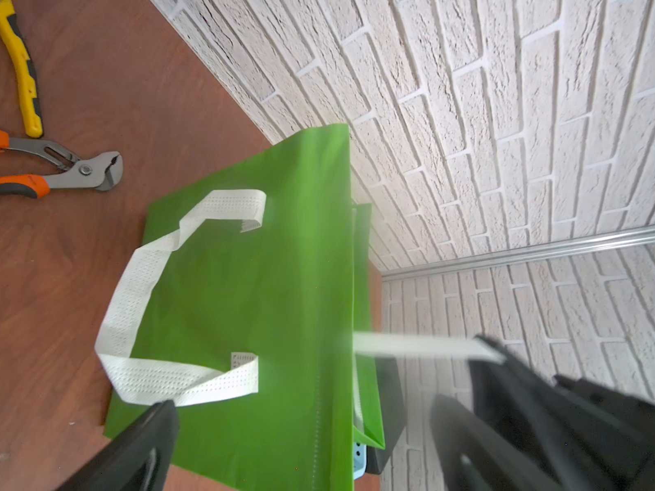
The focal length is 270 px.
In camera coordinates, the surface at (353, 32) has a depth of 460 mm.
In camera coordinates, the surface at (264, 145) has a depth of 577 mm.
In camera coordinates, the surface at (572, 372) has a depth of 714 mm.
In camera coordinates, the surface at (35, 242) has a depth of 240 mm.
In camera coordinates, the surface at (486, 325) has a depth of 852 mm.
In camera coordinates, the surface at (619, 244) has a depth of 793 mm.
